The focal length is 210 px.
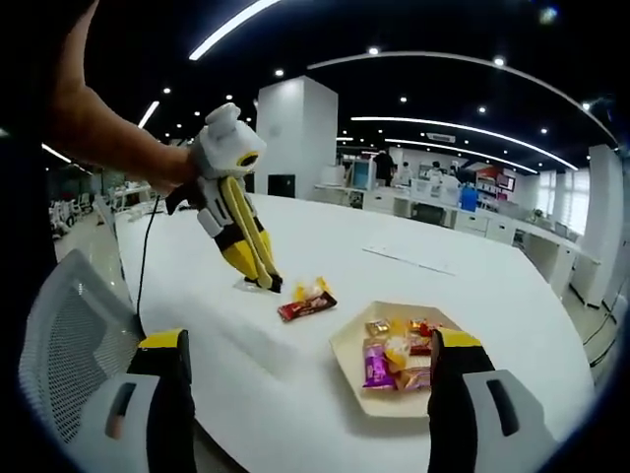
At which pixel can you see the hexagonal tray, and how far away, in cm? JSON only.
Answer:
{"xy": [345, 350], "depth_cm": 24.1}

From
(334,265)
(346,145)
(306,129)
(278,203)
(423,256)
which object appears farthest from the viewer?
(346,145)

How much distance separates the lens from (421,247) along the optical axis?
65.3 cm

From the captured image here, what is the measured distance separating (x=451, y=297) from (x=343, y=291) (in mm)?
247

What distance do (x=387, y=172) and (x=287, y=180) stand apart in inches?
82.98

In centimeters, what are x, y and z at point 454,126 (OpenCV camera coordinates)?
(349.9, -278.6, 359.5)

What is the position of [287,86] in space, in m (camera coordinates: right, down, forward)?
(-0.369, -2.491, 2.661)

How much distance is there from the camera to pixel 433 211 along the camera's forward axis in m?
2.870

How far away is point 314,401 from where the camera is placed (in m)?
0.177

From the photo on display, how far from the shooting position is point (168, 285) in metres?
0.362

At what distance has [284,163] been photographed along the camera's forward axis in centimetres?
301.3

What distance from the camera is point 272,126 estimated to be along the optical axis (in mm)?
2999

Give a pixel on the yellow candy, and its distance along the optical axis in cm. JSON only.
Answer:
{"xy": [313, 289], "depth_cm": 37.2}

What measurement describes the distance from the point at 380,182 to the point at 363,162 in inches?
41.88

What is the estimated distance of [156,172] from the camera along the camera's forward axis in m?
0.192

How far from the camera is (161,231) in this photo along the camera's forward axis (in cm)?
70.3

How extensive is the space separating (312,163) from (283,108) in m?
1.029

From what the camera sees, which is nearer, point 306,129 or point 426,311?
point 426,311

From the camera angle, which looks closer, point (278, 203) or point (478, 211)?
point (278, 203)
